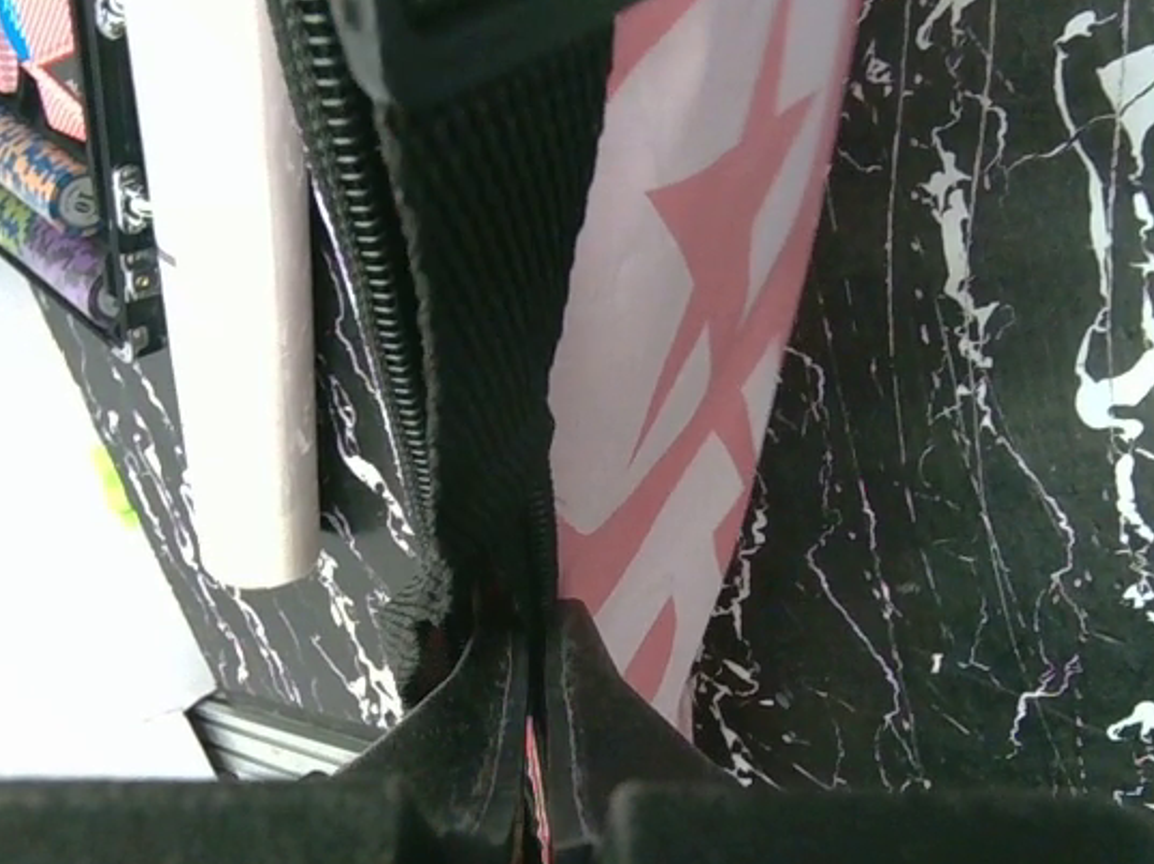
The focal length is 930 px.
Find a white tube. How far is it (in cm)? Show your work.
Position in the image: (218, 125)
Edges: (162, 287), (307, 268)
Size in pixels = √((307 − 162)² + (287 − 268)²) = 146 px
True size ≈ 6.2 cm
Distance = focal length × true size / size in pixels = 930 × 6.2 / 146 = 39.5 cm
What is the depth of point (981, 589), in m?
0.292
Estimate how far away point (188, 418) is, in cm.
45.1
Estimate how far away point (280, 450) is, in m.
0.461
